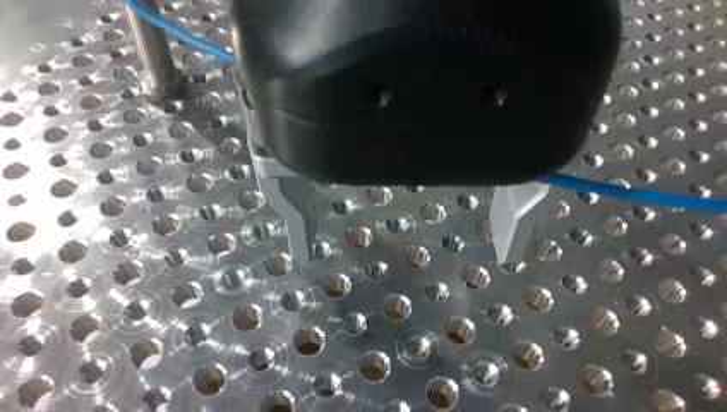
Query: How far is it from the spot at column 535, row 380 over to the spot at column 635, row 387?
(a) 5.7 centimeters
(b) 1.4 centimeters
(c) 2.8 centimeters
Result: (c)
Query: The spot at column 702, row 47 is how far from the camera?
(a) 25.5 centimeters
(b) 16.7 centimeters
(c) 38.9 centimeters
Result: (a)
Query: distance between the spot at column 278, row 289 and the spot at column 72, row 148?
(a) 35.0 centimeters
(b) 5.1 centimeters
(c) 9.7 centimeters
(d) 18.4 centimeters
Result: (c)
Query: Estimate the distance between the camera and the spot at column 535, row 380.
(a) 52.2 centimeters
(b) 27.8 centimeters
(c) 14.8 centimeters
Result: (c)
Query: Need the farther of the spot at column 72, row 148 and the spot at column 674, row 323 from the camera.
(a) the spot at column 72, row 148
(b) the spot at column 674, row 323
Result: (a)
Query: Camera distance of the spot at column 635, row 387?
(a) 14.8 centimeters
(b) 8.3 centimeters
Result: (a)
Query: distance between the spot at column 674, row 323 and the spot at column 702, row 47?
(a) 16.5 centimeters
(b) 35.1 centimeters
Result: (a)
